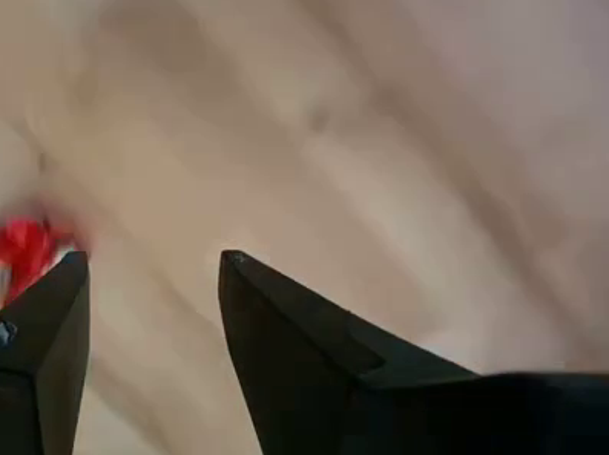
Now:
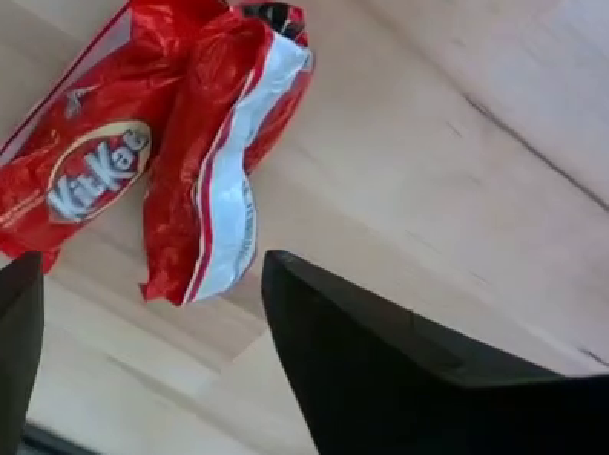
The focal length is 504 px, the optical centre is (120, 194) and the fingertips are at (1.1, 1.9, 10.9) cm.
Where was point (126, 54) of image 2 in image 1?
[6, 236]
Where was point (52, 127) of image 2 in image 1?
out of view
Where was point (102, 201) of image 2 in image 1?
out of view
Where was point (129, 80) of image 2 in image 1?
[4, 248]
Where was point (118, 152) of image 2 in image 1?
out of view
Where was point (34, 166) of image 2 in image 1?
out of view
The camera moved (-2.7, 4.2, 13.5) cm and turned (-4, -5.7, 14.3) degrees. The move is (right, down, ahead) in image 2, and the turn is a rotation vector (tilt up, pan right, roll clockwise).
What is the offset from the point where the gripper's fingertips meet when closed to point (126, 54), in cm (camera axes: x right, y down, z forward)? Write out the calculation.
Same point in image 1: (6, 236)
Lens distortion: small
Without the rotation = (6, 236) rotated by (4, 5.7, -14.3) degrees = (67, 221)
Disparity in y = 221 − 54 = 167 px
Pixels from centre = 221 − 194 = 27 px
Depth = (focal length × move down − pixels from centre × move ahead) ÷ disparity = (504 × 4.2 − 27 × 13.5) ÷ 167 = (2116.8 − 364.5) ÷ 167 = 1752.3 ÷ 167 = 10.5 cm
Right of the camera = (x − centre x) × depth ÷ focal length = (126 − 120) × 10.5 ÷ 504 = 0.1 cm
Down from the camera = (y − centre y) × depth ÷ focal length = (54 − 194) × 10.5 ÷ 504 = -2.9 cm
Offset = (right, down, depth) − fingertips = (0.1, -2.9, 10.5) − (1.1, 1.9, 10.9) = (-1.0, -4.8, -0.4) cm
Is that point where the fingertips would close? no
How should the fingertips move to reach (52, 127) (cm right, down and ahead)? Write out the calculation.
Same point in image 1: out of view, so can't triangulate
Estimated depth ≈ 11.6 cm
Right of the camera = (x − centre x) × depth ÷ focal length = (52 − 120) × 11.6 ÷ 504 = -1.6 cm
Down from the camera = (y − centre y) × depth ÷ focal length = (127 − 194) × 11.6 ÷ 504 = -1.5 cm
Offset = (right, down, depth) − fingertips = (-1.6, -1.5, 11.6) − (1.1, 1.9, 10.9) = (-2.7, -3.4, 0.7) cm
Is that point where the fingertips would close? no
